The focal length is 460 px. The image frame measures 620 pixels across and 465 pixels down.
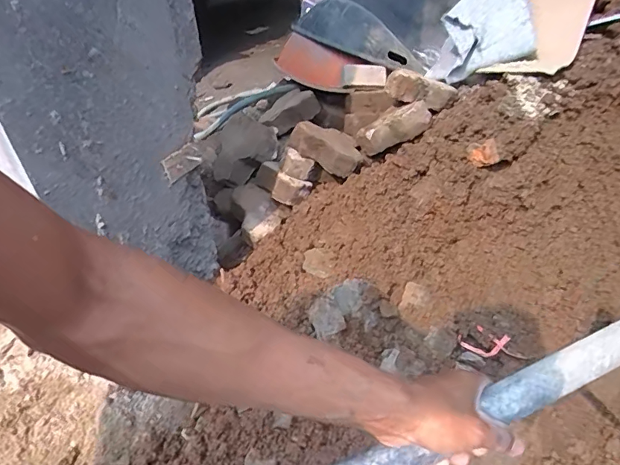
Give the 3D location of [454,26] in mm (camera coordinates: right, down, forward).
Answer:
(327, -467, 1053)

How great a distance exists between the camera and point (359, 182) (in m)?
1.002

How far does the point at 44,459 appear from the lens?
0.951m

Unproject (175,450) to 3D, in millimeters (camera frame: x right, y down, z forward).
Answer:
(-255, 414, 883)

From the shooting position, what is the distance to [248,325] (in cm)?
35.4

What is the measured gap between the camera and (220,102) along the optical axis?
198.7cm

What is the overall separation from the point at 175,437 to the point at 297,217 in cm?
51.4

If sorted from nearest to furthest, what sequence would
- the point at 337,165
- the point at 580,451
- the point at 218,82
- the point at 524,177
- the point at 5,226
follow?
the point at 5,226, the point at 580,451, the point at 524,177, the point at 337,165, the point at 218,82

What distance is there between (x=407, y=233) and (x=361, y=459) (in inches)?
25.66

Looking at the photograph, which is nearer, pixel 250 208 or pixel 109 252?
pixel 109 252

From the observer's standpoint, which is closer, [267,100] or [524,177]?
[524,177]

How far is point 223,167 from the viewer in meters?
1.279

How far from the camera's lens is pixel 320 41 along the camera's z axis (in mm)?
1296

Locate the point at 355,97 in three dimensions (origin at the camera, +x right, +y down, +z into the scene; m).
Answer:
(0.129, -0.380, 1.305)

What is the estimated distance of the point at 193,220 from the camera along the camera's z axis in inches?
36.66

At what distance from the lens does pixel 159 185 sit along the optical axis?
2.701 ft

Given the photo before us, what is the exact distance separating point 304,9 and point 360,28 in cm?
131.5

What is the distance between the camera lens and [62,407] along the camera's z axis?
0.988m

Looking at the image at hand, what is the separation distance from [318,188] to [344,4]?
0.530 meters

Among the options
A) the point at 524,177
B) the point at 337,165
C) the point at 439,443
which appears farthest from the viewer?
the point at 337,165

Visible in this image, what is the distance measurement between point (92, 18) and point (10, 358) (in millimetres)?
780

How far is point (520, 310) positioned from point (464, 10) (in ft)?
2.068
